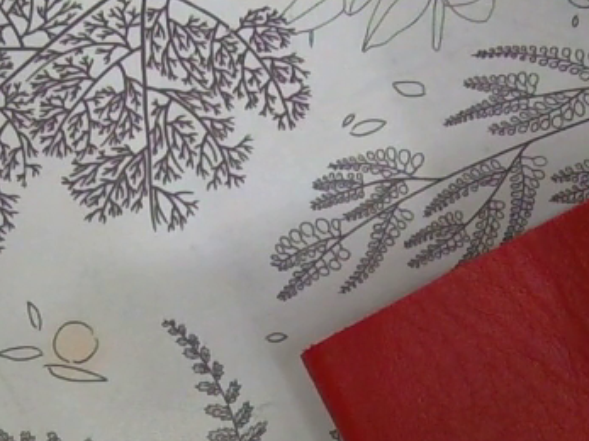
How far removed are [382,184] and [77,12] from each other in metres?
0.063

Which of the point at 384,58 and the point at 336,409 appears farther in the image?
the point at 384,58

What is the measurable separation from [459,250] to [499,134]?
0.022m

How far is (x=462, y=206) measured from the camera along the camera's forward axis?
0.114 metres

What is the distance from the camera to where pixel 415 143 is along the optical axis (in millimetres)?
117

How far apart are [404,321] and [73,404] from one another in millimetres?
55

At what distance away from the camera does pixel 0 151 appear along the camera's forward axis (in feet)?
0.378

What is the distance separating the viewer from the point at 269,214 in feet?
0.372

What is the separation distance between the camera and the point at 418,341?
9.6 centimetres

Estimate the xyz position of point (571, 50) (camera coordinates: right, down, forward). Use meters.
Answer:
(0.048, -0.030, 0.121)

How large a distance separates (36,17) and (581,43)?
9.7 centimetres

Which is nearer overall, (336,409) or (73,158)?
(336,409)

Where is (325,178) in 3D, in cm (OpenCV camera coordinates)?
(0.5, -0.7, 11.5)

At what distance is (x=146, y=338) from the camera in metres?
0.108

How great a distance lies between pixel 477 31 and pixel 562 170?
0.029 meters

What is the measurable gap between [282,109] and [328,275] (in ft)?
0.100

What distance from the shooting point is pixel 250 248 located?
4.41 inches

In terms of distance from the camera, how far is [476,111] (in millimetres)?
118

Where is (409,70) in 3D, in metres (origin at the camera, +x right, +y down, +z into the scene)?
(0.020, -0.026, 0.120)

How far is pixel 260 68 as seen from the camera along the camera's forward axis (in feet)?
0.392
